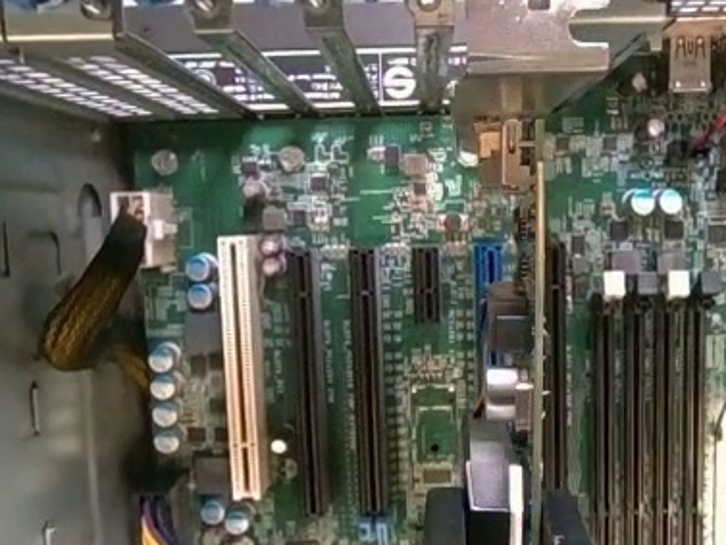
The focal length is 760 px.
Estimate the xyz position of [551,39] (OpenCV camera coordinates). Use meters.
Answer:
(0.032, -0.039, 0.126)

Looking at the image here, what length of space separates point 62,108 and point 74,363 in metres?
0.071

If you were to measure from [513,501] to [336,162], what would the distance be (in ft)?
0.482

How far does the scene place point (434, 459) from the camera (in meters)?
0.256

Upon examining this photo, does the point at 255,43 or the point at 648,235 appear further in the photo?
the point at 648,235

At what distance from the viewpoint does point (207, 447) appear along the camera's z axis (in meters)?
0.261

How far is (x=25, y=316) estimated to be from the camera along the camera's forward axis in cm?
20.7

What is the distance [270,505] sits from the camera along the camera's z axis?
261mm

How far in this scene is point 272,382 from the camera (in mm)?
258

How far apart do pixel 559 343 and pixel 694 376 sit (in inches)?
1.91

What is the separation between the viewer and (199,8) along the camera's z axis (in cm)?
14.4

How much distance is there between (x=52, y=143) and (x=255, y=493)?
12.2cm

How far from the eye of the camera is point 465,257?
9.89 inches

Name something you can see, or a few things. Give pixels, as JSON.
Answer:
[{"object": "gpu", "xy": [518, 393]}]

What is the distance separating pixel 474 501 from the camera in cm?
13.5

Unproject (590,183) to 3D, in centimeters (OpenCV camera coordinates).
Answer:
(7.5, -2.9, 24.6)

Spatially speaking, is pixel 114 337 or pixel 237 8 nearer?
pixel 237 8
